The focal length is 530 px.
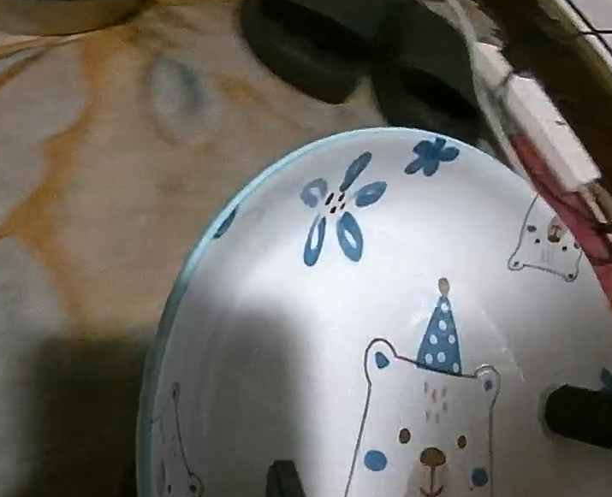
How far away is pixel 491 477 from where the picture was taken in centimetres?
16.0

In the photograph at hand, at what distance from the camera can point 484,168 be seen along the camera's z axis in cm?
16.3

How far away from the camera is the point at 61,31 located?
0.261 meters

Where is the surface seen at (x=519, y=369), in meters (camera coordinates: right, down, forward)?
(0.080, 0.041, 0.179)

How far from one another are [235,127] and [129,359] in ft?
0.495

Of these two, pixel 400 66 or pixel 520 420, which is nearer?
pixel 520 420

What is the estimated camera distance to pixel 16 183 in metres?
0.204

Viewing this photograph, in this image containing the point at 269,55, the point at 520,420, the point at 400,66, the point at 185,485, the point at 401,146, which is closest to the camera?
the point at 185,485

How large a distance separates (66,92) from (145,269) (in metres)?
0.110

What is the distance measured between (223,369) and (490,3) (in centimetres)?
78.2

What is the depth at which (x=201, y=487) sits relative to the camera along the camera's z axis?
0.349 feet

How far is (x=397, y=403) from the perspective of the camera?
0.151 meters

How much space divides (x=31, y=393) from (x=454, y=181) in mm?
162

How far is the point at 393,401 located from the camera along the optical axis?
0.495ft

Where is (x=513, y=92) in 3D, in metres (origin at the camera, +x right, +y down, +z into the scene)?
(0.215, -0.165, 0.498)

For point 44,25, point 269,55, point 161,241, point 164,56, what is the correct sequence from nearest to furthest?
point 161,241 → point 44,25 → point 164,56 → point 269,55

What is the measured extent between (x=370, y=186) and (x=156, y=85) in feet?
0.569

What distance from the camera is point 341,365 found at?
0.145m

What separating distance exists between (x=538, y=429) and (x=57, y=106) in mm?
257

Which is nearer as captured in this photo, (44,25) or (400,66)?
(44,25)

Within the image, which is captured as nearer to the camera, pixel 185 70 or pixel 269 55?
pixel 185 70

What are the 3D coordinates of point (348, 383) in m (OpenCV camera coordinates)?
(0.012, 0.037, 0.144)

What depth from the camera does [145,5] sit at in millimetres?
314
